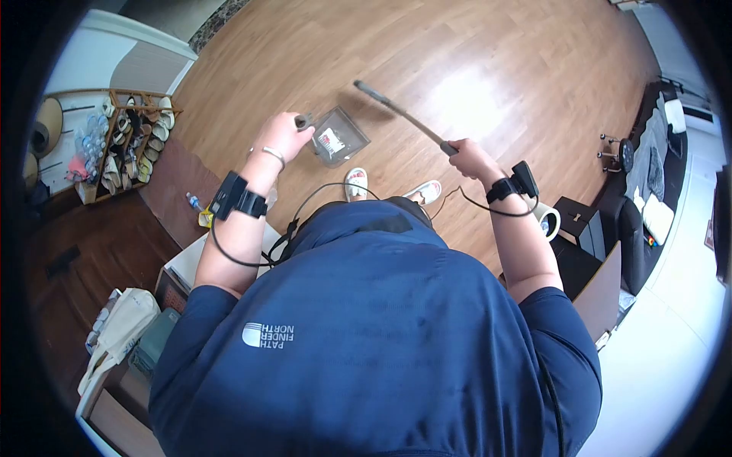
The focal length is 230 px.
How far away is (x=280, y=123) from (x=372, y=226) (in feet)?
0.751

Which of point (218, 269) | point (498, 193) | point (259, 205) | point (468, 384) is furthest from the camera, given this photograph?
point (498, 193)

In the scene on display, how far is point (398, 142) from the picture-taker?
4.194 feet

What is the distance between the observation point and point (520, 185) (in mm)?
376

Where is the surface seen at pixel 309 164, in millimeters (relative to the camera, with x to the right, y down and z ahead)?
(-382, -340, 1262)

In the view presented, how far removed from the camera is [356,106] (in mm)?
1167

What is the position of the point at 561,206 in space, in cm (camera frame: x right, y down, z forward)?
(147.9, -14.4, 143.9)

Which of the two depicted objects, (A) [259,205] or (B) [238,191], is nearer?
(B) [238,191]

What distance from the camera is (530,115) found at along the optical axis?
1284 mm

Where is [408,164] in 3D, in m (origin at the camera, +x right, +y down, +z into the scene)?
(0.191, -0.353, 1.337)

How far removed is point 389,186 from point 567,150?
1554 mm

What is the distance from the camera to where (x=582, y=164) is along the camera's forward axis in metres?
1.453

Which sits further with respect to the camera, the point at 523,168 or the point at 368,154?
the point at 368,154

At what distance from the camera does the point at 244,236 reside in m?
0.309

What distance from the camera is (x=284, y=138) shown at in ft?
1.129

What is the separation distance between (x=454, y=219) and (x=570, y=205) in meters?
1.090

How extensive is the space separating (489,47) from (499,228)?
4.966ft

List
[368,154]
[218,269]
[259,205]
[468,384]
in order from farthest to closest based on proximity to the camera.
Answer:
[368,154] → [259,205] → [218,269] → [468,384]

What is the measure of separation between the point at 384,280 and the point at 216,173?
1.520 m

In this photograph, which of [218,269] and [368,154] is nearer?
[218,269]

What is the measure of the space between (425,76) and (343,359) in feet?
4.827

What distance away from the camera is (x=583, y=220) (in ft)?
3.980

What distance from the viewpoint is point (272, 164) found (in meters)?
0.337
